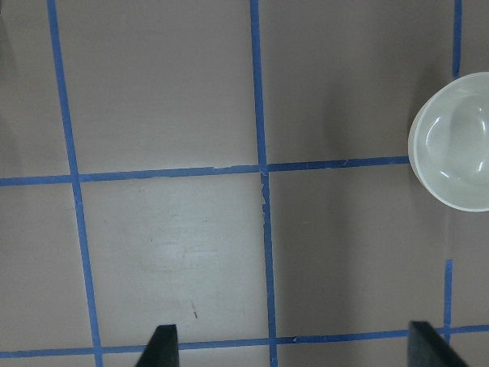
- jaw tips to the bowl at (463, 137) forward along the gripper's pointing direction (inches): 12.6
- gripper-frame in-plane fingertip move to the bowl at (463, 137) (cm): 23.6 to the right, 9.5 up
